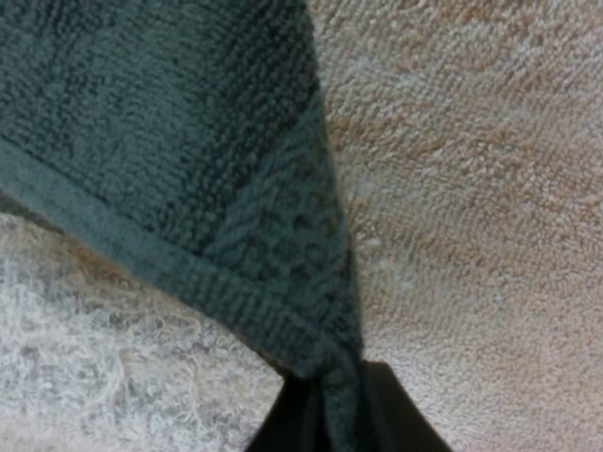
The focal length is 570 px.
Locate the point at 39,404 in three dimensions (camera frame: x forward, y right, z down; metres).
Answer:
(0.180, -0.084, 0.053)

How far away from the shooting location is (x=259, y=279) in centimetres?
12.1

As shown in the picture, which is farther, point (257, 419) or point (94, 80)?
point (257, 419)

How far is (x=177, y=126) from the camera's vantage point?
117mm

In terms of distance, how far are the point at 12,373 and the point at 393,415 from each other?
0.14 m

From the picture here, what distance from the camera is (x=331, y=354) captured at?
108 mm

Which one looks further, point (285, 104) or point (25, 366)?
point (25, 366)

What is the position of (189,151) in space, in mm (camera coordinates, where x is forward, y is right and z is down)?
(117, -24, -17)

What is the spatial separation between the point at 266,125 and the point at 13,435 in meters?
0.14

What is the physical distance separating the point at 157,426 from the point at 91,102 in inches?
4.74

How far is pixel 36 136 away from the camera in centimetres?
11.9

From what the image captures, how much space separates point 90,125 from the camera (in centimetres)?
11.8

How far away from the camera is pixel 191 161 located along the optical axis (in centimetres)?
11.7

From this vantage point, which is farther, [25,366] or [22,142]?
[25,366]

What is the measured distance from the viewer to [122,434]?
0.19 metres

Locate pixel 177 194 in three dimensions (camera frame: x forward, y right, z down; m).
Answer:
(0.116, -0.026, -0.008)

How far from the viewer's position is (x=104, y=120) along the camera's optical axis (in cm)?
11.8

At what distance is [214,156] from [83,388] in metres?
0.11

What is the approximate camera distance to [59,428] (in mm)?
185
